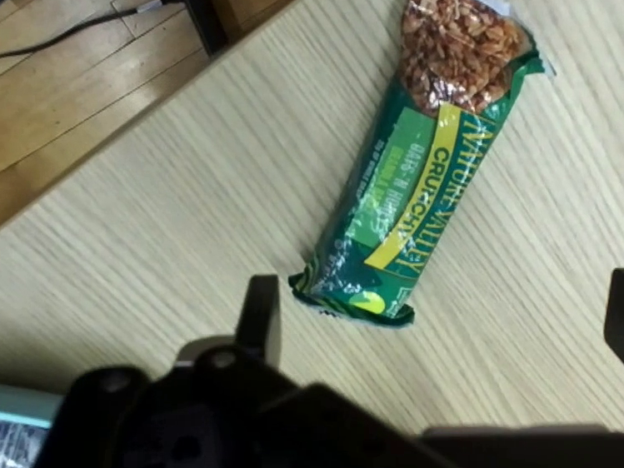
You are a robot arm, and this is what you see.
relative depth the point at (423, 307) wrt the point at (507, 72) ... 6.2 cm
the point at (14, 111) range from camera ... 102.4 cm
sensor-to-point at (488, 214) distance ... 24.9 cm
nearer item, the point at (422, 198) vs the point at (451, 450) ... the point at (451, 450)
distance from camera to the point at (502, 40) ... 20.5 cm
estimated 3D distance, the point at (502, 40) to the point at (488, 214) ... 7.3 cm
